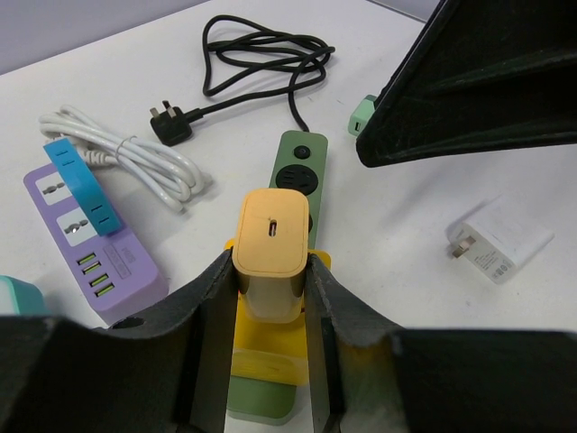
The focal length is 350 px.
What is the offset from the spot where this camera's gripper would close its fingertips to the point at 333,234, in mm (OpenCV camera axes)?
(46, -4, 160)

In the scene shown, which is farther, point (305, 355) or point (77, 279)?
point (77, 279)

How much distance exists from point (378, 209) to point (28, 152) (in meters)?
0.352

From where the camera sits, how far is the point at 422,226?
1.044 feet

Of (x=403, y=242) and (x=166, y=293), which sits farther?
(x=403, y=242)

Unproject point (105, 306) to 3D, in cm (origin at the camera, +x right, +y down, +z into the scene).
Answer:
(-12.0, 5.8, 23.1)

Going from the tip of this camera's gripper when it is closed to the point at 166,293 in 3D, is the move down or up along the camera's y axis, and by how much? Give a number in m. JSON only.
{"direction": "down", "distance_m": 0.039}

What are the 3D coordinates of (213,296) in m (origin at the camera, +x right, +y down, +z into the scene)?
(-0.020, 0.021, 0.096)

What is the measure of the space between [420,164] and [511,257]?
0.136 metres

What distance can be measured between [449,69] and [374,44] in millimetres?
454

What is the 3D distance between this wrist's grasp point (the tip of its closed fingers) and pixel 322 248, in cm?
15.5

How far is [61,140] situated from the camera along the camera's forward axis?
0.241 metres

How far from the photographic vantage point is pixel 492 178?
14.14 inches

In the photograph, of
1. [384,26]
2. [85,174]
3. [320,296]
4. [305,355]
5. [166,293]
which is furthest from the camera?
[384,26]

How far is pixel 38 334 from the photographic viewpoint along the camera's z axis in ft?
0.109

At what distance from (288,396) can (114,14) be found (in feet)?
1.978

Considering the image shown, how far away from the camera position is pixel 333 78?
0.455 metres

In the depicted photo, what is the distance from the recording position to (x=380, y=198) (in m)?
0.336

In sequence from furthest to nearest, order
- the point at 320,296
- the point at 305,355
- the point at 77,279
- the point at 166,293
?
the point at 166,293 → the point at 77,279 → the point at 320,296 → the point at 305,355

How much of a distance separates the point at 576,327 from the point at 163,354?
338mm

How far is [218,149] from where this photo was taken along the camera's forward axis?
36.7cm

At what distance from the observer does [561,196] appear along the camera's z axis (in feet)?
1.140

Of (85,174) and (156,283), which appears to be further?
(156,283)

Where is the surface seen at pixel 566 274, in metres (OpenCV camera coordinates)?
(0.236, 0.047, 0.294)

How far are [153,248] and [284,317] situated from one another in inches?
9.42

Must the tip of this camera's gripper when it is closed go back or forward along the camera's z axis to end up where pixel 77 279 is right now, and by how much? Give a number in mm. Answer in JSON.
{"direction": "forward", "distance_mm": 93}

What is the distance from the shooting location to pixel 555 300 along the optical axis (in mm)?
279
